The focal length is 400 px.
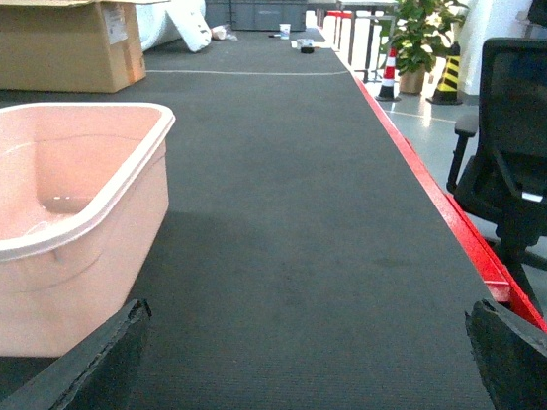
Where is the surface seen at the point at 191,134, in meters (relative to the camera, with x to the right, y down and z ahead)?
(-0.185, -0.157, 0.898)

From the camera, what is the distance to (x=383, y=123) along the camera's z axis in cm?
98.1

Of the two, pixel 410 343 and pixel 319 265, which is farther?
pixel 319 265

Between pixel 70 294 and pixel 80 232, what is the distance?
6.1 centimetres

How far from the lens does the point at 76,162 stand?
0.538m

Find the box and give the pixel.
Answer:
(43,223)

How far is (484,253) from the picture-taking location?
498mm

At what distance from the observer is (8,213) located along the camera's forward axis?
0.491 meters

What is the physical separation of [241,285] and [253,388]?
128mm

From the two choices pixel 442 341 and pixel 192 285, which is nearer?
pixel 442 341

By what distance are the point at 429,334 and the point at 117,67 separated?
3.904 feet

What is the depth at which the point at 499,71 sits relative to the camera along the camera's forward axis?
1.259 metres

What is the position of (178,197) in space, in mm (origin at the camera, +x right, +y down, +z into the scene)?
(-149, -12, 624)

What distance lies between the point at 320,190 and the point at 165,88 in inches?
33.39

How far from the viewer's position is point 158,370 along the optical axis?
33.8 cm

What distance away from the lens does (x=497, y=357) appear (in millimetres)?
87

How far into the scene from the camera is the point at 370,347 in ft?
1.187

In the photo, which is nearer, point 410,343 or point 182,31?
point 410,343
